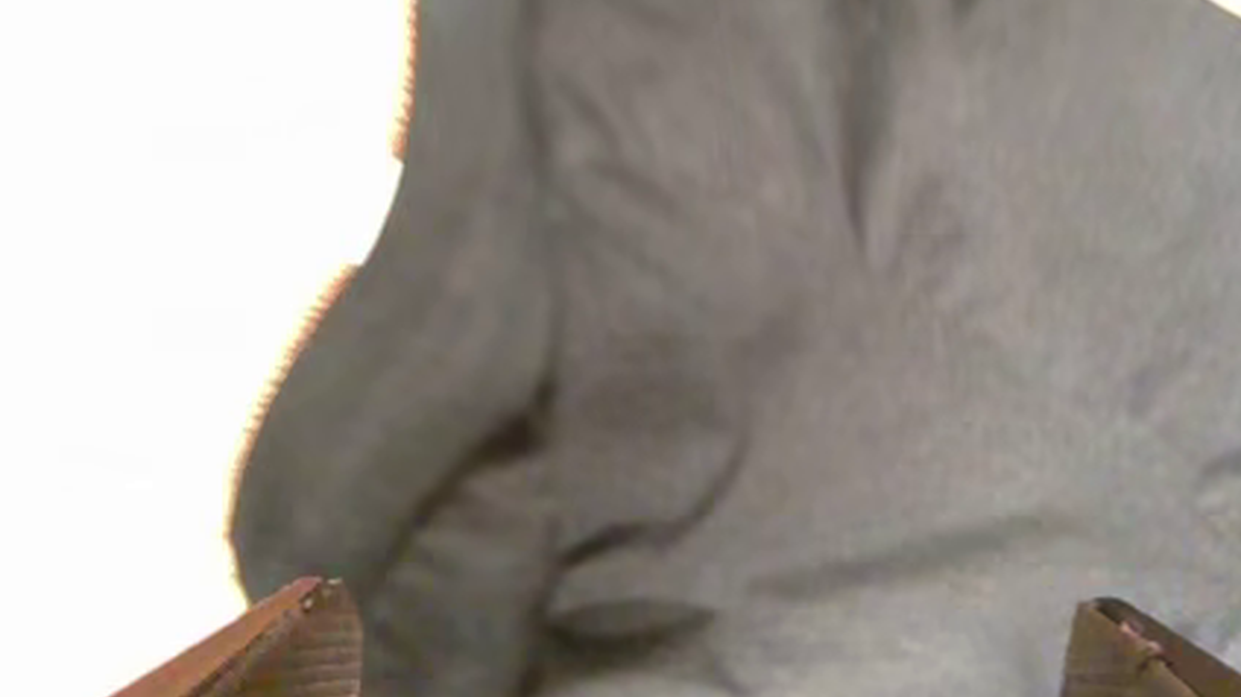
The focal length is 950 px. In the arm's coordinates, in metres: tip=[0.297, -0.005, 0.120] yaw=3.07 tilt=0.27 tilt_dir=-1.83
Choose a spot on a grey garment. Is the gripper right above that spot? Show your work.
Grey garment: pixel (920, 308)
Where the gripper would land: (684, 336)
Error right in the picture ≈ 0.056 m
Error up in the picture ≈ 0.007 m
Picture right, in the arm's axes = (cos(yaw), sin(yaw)) = (cos(3.07), sin(3.07)) = (-0.997, 0.072)
Picture up, in the arm's axes = (-sin(yaw), cos(yaw)) = (-0.072, -0.997)
Move = error right * picture right + error up * picture up = 0.056 * (-0.997, 0.072) + 0.007 * (-0.072, -0.997) = (-0.056, -0.003) m
Target = tip + move = (0.297, -0.005) + (-0.056, -0.003) = (0.241, -0.008) m
Length of the move = sqrt((-0.056)^2 + (-0.003)^2) = 0.056 m
Lined up (within 0.02 m)? 0.056 >= 0.02, so no
